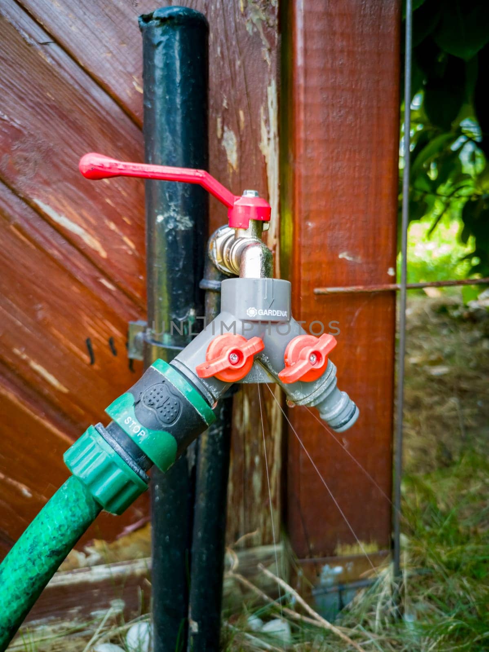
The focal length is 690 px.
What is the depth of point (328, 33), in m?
0.49
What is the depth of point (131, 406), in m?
0.35
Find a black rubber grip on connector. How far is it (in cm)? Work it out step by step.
Position in the image: (166, 409)
Endpoints: (138, 380), (194, 438)
Size in pixels = √((194 - 138)² + (438 - 380)²) = 81 px
True size ≈ 4.1 cm
Distance = focal length × true size / size in pixels = 690 × 4.1 / 81 = 34.9 cm
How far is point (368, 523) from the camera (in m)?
0.57
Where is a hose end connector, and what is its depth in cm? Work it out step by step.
Position in the image: (338, 410)
Endpoints: (326, 396), (350, 427)
Size in pixels = √((350 - 326)² + (427 - 396)²) = 39 px
True size ≈ 2.2 cm
Distance = focal length × true size / size in pixels = 690 × 2.2 / 39 = 38.9 cm
